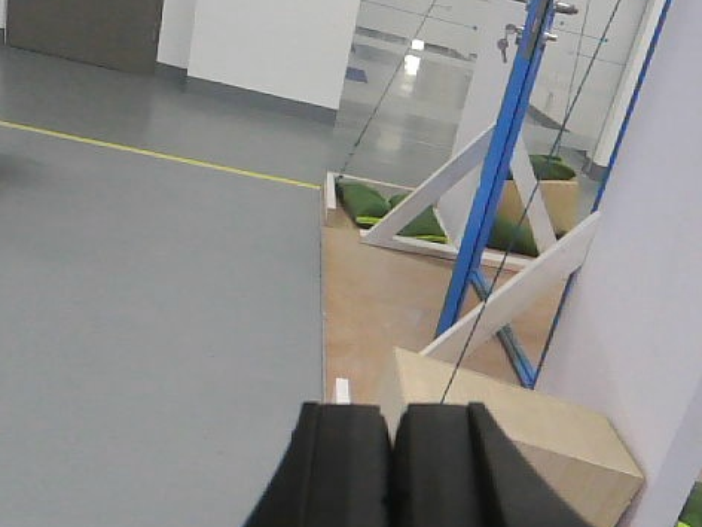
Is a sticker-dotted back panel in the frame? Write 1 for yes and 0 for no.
0
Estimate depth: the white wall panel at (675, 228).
Approx. 140 cm.
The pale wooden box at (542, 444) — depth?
Approx. 131 cm.
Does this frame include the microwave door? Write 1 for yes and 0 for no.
0
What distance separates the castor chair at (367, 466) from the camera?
Not in frame.
